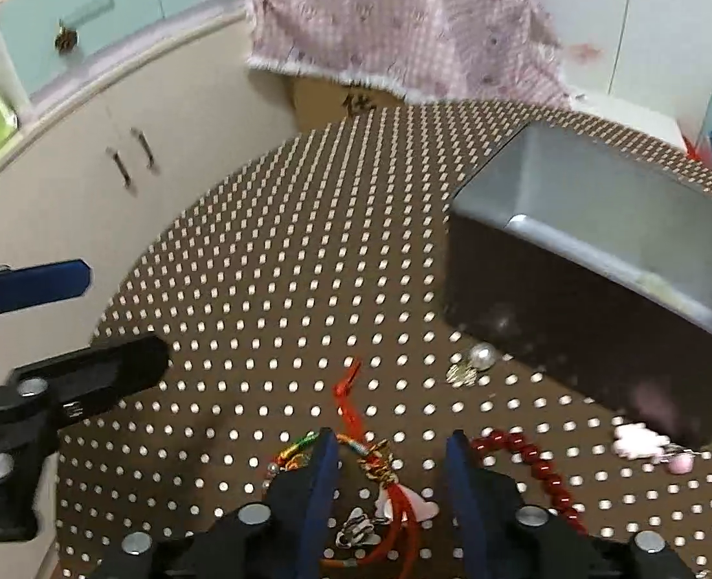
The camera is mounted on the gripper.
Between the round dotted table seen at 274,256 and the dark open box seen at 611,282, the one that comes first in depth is the dark open box.
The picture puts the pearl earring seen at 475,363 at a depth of 6 in.
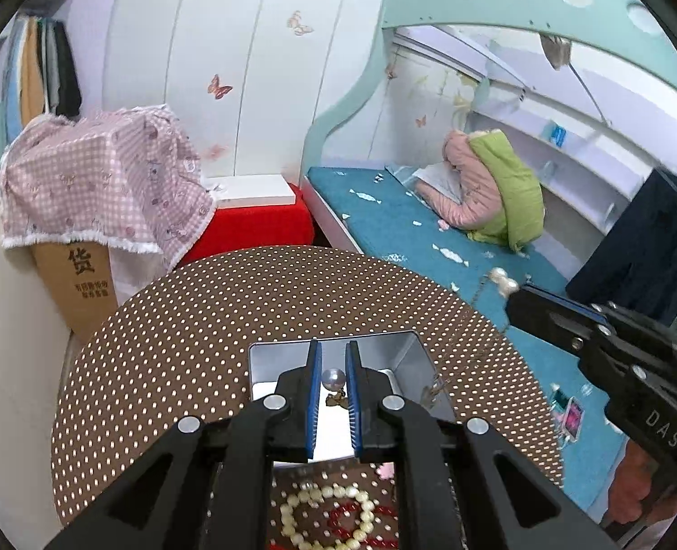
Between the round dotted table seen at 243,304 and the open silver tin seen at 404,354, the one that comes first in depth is the open silver tin.
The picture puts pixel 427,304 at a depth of 15 in.
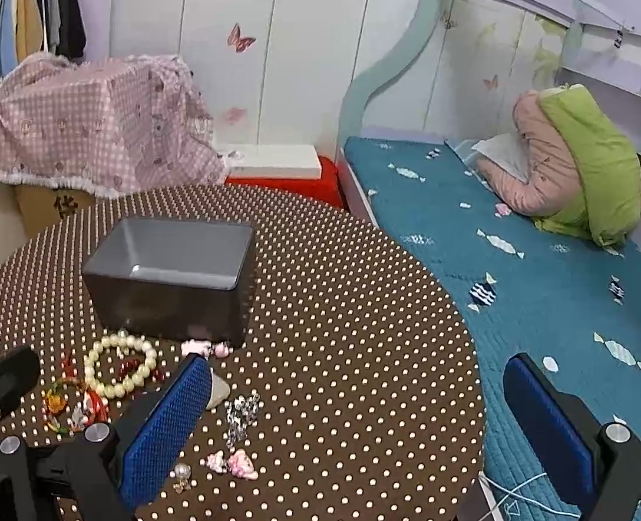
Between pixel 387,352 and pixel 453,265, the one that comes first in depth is pixel 387,352.
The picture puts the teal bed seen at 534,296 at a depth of 33 in.
